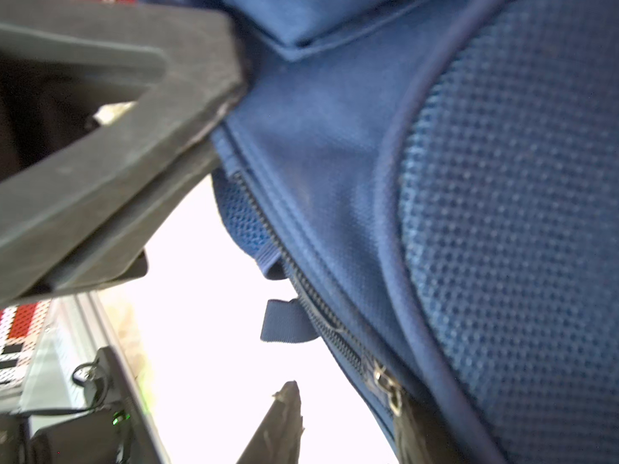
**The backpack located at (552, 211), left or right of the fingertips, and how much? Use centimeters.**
4.1 centimeters to the right, approximately.

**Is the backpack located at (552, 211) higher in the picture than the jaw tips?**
Yes.

